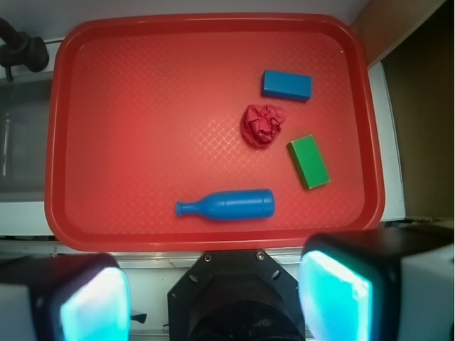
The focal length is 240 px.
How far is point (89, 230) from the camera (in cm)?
28.3
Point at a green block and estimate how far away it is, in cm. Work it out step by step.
Location: (309, 162)
Opposite edges: (300, 138), (318, 186)
Apparent size = √((318 − 300)² + (186 − 138)²) = 51 px
True size ≈ 6.1 cm
Depth = focal length × true size / apparent size = 240 × 6.1 / 51 = 28.7 cm
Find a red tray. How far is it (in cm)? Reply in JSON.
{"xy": [214, 238], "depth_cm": 27.3}
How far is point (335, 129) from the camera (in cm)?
29.9
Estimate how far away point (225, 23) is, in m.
0.304
